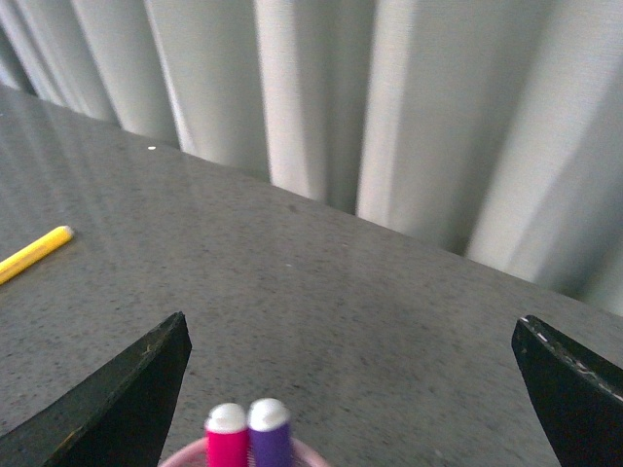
Prompt: From the camera's point of view, is point [240, 364] or the pink pen @ [227, 443] farther away?
Response: Point [240, 364].

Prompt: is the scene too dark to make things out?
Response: no, it's lit well enough

Prompt: If you stretched a string from point [240, 364] straight to point [314, 320], how long would it be?
Response: Approx. 0.069m.

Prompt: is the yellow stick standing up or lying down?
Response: lying flat on the surface

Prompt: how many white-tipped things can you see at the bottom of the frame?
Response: There are two.

Prompt: Estimate, in the real 3D scene, the distance from the pink pen @ [227, 443] to point [9, 306].
Response: Approx. 0.298m.

